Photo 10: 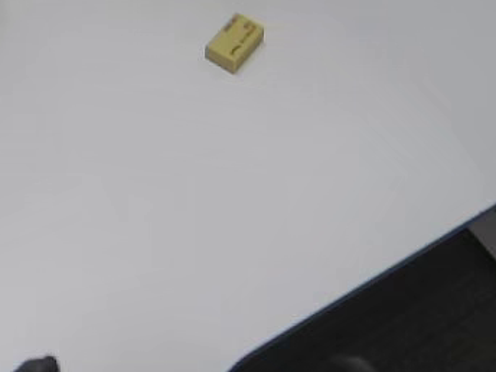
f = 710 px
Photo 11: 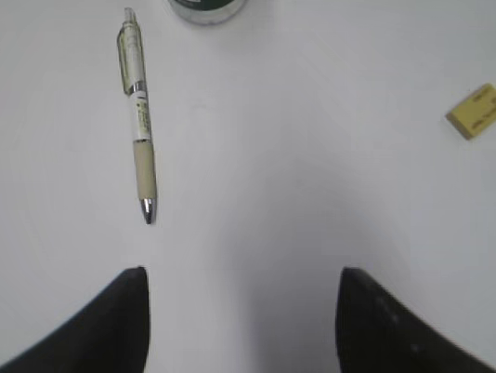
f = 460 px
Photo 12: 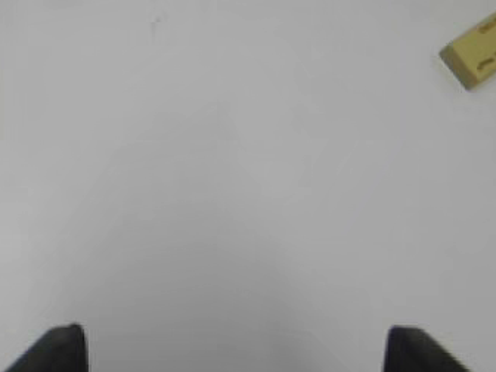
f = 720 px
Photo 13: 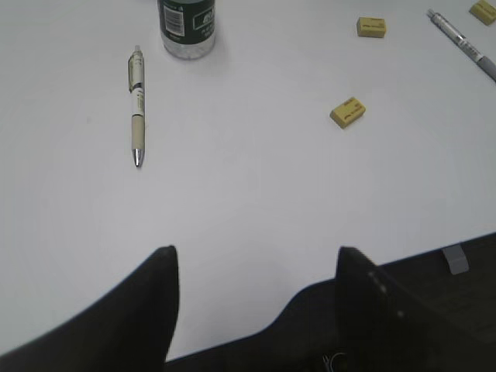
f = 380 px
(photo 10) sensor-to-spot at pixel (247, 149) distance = 15 inches
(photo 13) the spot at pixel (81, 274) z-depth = 12 inches
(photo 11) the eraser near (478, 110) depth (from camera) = 12 inches
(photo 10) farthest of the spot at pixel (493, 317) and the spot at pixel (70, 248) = the spot at pixel (493, 317)
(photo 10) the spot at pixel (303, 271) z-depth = 14 inches
